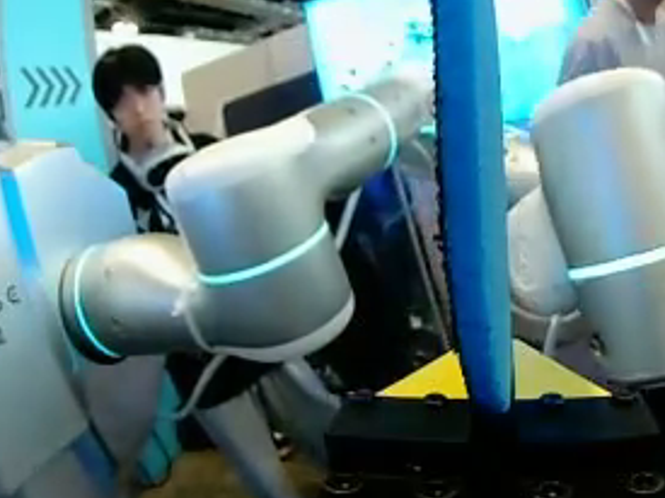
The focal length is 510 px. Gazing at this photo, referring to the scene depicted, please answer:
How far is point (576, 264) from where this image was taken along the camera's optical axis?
0.273 metres

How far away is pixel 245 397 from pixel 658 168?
1308mm

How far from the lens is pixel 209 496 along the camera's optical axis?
2.136 m

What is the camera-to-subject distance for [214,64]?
106.67 inches

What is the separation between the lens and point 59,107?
220.6 centimetres

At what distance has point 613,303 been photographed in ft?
0.832

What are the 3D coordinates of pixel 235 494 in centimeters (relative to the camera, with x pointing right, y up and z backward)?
(-50.9, -110.5, -211.3)

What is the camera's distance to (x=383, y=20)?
1.755 meters

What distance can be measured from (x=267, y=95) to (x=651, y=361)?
8.287ft

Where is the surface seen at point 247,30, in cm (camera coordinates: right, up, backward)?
(-136.2, 300.9, -681.3)

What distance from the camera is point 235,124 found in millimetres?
2709

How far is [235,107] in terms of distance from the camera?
2.687 meters

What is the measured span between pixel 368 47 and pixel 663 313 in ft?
5.761

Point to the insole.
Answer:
(467, 97)

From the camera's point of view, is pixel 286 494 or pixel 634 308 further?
pixel 286 494

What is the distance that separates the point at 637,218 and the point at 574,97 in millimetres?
80
